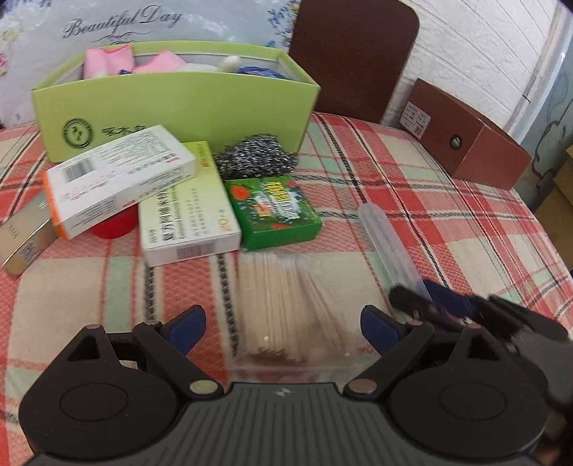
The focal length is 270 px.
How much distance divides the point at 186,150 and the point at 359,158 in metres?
0.222

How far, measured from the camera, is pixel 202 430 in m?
0.042

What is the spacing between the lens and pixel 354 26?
313mm

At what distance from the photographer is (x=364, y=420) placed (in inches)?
1.82

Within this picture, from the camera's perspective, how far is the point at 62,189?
0.137 metres

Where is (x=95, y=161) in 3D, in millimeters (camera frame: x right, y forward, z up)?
(-143, 161, 55)

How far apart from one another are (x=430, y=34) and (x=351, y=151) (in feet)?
1.073

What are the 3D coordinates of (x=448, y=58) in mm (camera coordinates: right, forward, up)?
(332, 394, 361)

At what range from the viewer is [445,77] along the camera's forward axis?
431mm

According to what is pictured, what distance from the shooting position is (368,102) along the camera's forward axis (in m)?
0.426

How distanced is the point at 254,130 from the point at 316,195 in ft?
0.290

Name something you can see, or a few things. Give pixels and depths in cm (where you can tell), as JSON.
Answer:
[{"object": "tan box", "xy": [23, 240]}, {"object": "green carton", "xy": [273, 211], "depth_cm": 20.3}, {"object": "white-and-green medicine box", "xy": [186, 211], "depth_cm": 17.9}]

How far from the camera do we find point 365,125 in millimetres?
408

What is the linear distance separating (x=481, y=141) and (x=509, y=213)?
0.623ft

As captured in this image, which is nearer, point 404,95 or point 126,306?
point 126,306

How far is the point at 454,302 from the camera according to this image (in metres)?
0.176

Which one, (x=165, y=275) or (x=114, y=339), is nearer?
(x=114, y=339)

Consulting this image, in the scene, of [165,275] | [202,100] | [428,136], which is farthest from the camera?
[428,136]
